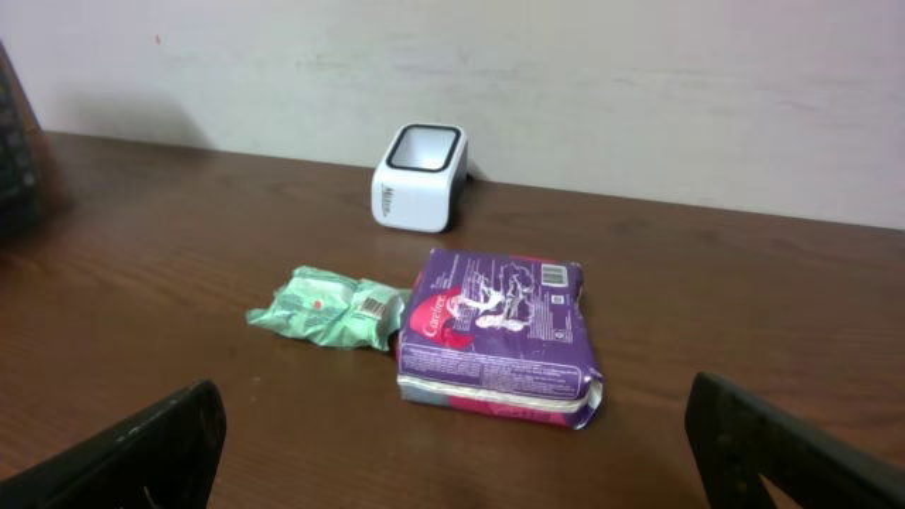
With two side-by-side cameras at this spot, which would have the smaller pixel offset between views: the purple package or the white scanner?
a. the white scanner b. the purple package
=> a. the white scanner
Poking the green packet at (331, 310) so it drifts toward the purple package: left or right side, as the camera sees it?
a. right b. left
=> b. left
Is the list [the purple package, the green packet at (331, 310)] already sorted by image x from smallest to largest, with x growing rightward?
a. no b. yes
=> a. no
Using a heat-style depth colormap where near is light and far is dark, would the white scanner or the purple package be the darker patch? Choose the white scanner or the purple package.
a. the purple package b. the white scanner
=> b. the white scanner
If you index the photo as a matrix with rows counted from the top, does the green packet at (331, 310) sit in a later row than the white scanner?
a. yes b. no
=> a. yes
